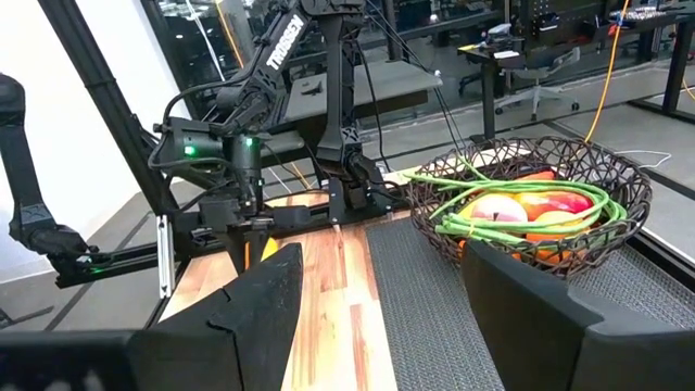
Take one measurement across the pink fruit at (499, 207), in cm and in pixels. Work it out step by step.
Real span ≈ 6.6 cm
Opposite edges: (474, 207), (522, 207)
Span in the image = 522 - 474 = 48 px
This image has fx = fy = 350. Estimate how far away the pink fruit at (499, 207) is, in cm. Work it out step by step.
Distance from the camera = focal length × real span / span in the image = 350 × 6.6 / 48 = 48.1 cm
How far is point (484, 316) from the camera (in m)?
0.091
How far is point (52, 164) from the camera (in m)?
2.578
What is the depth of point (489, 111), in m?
2.576
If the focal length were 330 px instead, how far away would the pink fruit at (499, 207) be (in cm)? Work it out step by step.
Distance from the camera = focal length × real span / span in the image = 330 × 6.6 / 48 = 45.4 cm
